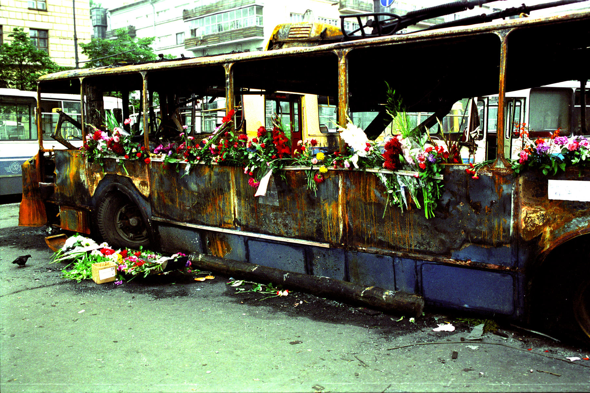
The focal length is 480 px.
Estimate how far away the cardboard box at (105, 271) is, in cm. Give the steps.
Edges: (92, 272), (116, 272)
Real size ≈ 27.1 cm
Size in the image = 116 - 92 = 24 px
Distance = focal length * real size / size in the image = 480 * 27.1 / 24 = 542.0 cm
